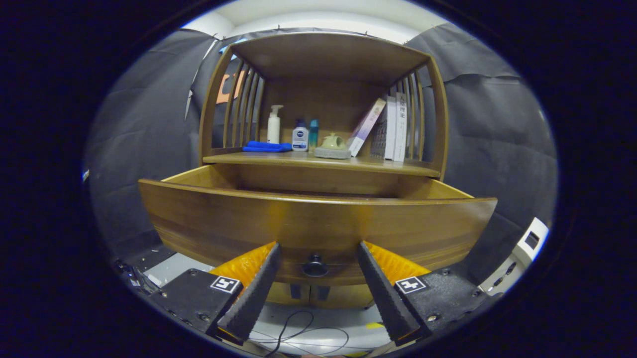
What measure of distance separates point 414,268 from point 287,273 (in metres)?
0.14

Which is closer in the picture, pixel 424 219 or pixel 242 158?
pixel 424 219

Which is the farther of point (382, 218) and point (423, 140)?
point (423, 140)

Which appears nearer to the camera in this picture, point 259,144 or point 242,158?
point 242,158

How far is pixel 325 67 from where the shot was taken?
1.406 ft

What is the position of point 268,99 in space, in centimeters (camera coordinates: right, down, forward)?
(-23.4, -40.4, 57.5)

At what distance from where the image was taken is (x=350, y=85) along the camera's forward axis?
0.55 meters

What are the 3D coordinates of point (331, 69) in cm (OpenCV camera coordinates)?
(3.2, -46.6, 44.2)

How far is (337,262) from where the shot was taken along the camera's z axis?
0.15 m

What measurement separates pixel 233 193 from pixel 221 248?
9.5 cm

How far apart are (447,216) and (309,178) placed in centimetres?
35.3

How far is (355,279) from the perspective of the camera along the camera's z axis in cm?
16.2

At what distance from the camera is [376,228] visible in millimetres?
141

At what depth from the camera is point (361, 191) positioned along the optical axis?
45.2 cm

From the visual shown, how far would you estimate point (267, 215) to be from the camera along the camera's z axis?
5.38 inches

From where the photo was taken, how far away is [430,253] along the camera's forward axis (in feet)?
0.51

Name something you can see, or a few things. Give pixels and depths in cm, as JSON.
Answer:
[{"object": "green teapot", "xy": [333, 142], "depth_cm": 37.5}, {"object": "blue cloth", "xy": [267, 146], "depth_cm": 48.4}, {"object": "countertop", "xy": [318, 162], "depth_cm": 29.9}, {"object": "small dark knob", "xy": [315, 266], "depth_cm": 13.5}]

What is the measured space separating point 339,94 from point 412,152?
15.63 inches
